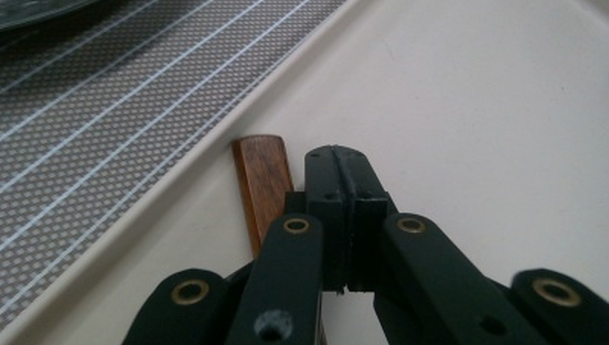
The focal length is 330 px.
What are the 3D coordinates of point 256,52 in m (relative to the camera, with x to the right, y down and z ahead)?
(-0.019, -0.048, 0.130)

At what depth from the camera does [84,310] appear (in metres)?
0.082

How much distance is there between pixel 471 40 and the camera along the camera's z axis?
0.544ft

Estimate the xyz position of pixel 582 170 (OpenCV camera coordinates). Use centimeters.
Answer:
(12.9, -0.1, 15.4)

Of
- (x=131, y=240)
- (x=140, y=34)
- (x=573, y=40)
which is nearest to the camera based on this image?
(x=131, y=240)

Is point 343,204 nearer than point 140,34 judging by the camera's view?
Yes

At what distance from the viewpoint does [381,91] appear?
0.448ft

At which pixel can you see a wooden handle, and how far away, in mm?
(262, 187), 100 mm

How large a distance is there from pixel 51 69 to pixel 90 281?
72mm

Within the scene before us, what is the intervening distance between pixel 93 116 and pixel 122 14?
0.044 m

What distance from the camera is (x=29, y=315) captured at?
0.072 metres

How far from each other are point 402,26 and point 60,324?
0.167 metres

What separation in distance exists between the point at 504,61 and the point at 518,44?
0.061 ft

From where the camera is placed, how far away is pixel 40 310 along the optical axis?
0.241 feet

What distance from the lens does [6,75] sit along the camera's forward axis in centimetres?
10.1

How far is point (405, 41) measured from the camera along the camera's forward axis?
0.152 m

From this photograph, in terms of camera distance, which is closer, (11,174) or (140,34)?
(11,174)

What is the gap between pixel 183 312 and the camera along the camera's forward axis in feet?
0.170
